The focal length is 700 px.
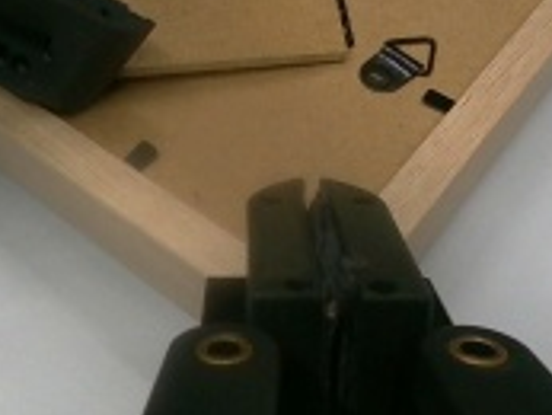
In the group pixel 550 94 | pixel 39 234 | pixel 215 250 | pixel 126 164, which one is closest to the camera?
pixel 215 250

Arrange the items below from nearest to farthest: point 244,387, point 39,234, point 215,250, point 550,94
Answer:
point 244,387
point 215,250
point 39,234
point 550,94

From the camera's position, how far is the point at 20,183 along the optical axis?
15.8cm

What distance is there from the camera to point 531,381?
6.7 cm

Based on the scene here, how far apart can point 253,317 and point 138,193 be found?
0.06 m

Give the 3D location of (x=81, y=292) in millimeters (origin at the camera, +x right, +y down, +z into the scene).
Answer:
(-42, 18, 147)

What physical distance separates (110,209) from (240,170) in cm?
2.6

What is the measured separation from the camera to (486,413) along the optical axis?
0.06 metres

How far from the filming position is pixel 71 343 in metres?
0.14

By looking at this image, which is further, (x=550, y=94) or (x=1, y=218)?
(x=550, y=94)

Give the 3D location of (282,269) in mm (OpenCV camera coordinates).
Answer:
(1, 7, 80)

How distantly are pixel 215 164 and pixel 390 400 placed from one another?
7.0 centimetres

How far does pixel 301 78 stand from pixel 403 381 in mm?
89

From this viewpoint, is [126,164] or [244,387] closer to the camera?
[244,387]

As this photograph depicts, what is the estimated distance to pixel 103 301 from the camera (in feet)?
0.48

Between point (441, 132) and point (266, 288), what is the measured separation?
6.6 cm

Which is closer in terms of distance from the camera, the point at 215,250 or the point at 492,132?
the point at 215,250

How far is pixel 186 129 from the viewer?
0.463 ft

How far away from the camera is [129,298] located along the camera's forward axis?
14.7 centimetres

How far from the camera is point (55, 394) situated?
0.13m

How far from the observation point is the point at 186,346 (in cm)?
7.1

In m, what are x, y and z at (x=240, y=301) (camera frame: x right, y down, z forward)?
(-0.004, 0.011, 0.085)
